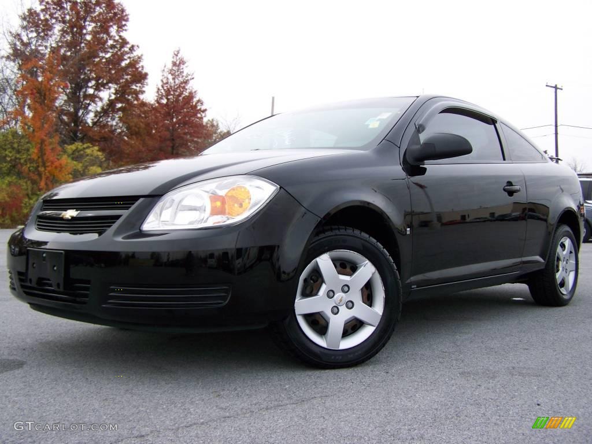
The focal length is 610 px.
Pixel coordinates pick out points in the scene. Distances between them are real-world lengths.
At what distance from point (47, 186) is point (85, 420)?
56.2 ft

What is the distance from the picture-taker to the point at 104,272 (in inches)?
104

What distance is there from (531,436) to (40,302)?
7.34 feet

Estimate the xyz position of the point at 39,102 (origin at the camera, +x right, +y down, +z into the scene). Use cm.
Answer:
(-736, -343, 1750)

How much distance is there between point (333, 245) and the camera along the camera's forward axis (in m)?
2.93

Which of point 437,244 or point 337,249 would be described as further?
point 437,244

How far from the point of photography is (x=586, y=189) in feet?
47.5

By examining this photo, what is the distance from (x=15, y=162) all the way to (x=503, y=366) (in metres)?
18.9

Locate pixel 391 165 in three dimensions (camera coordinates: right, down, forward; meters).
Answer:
(0.53, -0.31, 3.38)

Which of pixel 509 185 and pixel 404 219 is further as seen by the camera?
pixel 509 185

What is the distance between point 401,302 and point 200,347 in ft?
3.75

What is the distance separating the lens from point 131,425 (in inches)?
87.6

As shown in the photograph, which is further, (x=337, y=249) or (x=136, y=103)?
(x=136, y=103)

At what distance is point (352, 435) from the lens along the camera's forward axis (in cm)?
215

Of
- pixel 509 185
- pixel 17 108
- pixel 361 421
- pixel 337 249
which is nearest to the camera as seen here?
pixel 361 421

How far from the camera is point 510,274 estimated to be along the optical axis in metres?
4.31

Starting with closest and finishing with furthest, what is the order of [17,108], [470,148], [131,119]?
[470,148] → [17,108] → [131,119]

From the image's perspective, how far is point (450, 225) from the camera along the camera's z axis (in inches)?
142

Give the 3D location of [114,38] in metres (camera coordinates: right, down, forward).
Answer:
(-8.11, -8.22, 27.30)

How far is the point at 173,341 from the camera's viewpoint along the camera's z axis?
353cm

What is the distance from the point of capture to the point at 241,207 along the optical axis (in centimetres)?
272

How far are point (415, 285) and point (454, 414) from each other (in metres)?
1.17

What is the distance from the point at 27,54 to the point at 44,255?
20.9 meters
